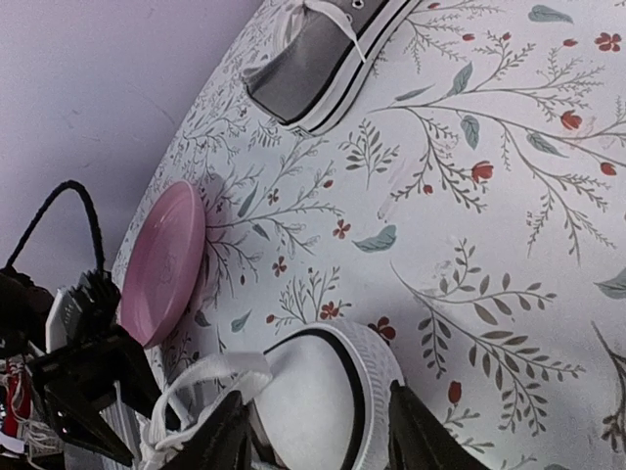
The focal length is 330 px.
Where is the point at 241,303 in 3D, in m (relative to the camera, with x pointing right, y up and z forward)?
(-0.055, -0.052, 0.242)

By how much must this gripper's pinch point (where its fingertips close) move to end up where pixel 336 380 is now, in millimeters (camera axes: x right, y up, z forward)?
(7, -2, 21)

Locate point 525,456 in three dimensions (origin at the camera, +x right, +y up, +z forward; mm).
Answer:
(80, -84, 89)

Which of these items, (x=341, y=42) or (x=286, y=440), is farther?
(x=341, y=42)

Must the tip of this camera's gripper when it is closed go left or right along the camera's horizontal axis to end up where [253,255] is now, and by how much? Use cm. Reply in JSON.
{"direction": "left", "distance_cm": 4.8}

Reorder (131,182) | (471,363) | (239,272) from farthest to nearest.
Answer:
(131,182)
(239,272)
(471,363)

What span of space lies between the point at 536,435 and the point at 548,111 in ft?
0.472

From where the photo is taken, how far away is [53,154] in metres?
0.511

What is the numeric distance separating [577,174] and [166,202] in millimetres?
403

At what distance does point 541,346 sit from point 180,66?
714 millimetres

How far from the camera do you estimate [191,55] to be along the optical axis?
1.924 ft

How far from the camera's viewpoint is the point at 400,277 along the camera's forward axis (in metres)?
0.159

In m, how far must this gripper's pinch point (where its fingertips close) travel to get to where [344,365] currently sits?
0.025

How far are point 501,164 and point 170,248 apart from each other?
0.346 meters

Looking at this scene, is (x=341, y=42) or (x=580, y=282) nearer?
(x=580, y=282)

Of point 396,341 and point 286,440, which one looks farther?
point 396,341

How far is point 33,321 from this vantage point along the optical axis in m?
0.219

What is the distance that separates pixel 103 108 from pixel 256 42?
0.339 metres

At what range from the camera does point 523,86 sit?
0.141m

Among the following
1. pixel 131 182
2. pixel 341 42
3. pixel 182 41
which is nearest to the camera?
pixel 341 42

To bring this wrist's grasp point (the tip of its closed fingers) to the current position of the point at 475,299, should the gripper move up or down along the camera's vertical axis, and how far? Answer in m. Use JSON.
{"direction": "up", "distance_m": 0.024}

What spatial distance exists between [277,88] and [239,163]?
0.422 feet

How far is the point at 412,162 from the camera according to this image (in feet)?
0.586

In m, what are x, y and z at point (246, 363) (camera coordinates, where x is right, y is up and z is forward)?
(-0.028, -0.054, 0.130)

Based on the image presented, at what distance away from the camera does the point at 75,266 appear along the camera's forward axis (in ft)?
2.003

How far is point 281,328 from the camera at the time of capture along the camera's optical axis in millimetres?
204

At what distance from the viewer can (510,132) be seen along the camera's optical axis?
140 millimetres
